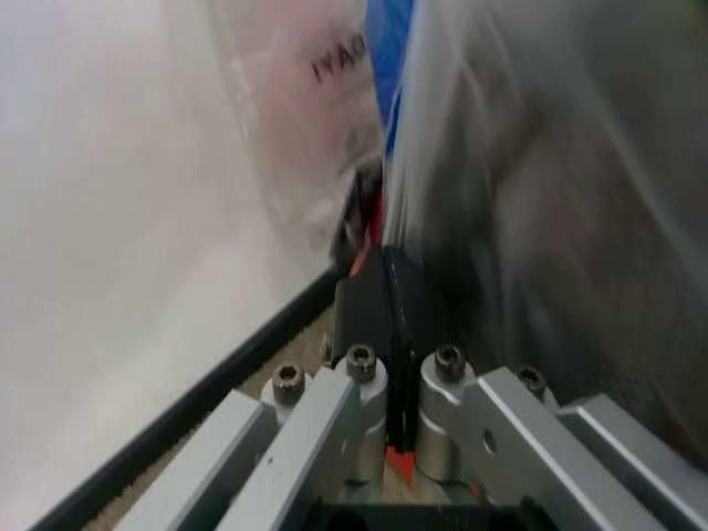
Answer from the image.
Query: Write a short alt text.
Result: Robot gripper beside clear plastic bags
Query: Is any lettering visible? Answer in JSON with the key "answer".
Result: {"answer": "yes"}
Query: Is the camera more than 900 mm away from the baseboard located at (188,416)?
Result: No.
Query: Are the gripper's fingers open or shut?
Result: The gripper's black fingertips are shut, or very nearly so.
